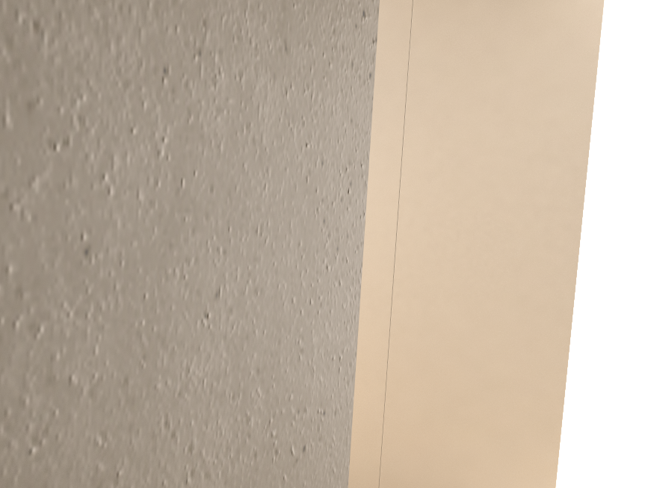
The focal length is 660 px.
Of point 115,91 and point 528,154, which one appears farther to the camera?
point 528,154

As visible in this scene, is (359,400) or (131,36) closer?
(131,36)

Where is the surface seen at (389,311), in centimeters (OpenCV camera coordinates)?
(30, 31, 307)

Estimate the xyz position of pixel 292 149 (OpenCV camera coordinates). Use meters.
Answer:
(-0.02, -0.06, 0.40)

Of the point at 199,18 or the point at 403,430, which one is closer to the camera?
the point at 199,18

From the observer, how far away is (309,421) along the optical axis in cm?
45

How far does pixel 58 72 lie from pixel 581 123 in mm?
2683

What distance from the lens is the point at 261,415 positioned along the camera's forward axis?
0.40m

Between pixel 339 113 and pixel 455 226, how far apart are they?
2522mm

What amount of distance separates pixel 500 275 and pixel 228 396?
8.51 ft

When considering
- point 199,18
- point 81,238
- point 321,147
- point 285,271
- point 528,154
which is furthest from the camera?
point 528,154

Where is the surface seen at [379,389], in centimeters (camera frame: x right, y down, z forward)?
(26, 69, 312)

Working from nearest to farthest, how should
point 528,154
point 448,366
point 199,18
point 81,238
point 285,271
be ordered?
point 81,238 < point 199,18 < point 285,271 < point 528,154 < point 448,366

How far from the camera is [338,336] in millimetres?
480

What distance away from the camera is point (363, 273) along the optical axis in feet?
10.3

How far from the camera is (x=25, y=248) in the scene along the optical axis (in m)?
0.24

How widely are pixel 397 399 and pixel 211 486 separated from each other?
2.81m

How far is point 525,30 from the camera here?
273cm

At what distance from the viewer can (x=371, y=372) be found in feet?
10.3

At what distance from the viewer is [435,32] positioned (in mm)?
2907

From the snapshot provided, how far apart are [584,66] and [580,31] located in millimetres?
144

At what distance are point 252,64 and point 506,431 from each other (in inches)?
109

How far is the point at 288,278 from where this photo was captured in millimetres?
409
